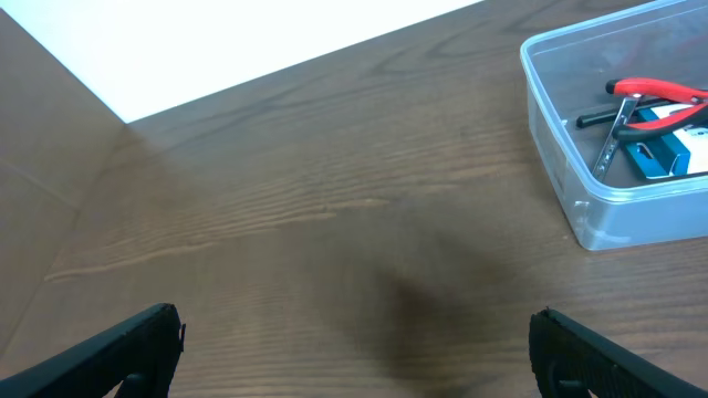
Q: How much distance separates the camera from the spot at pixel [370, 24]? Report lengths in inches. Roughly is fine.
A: About 23 in
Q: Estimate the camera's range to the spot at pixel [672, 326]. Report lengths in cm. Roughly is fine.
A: About 25 cm
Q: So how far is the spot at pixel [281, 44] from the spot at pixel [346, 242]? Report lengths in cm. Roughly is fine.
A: About 40 cm
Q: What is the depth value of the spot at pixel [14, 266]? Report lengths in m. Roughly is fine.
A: About 0.47 m
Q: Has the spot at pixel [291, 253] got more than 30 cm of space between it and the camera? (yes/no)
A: Yes
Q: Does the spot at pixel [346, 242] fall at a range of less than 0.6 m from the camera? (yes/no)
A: Yes
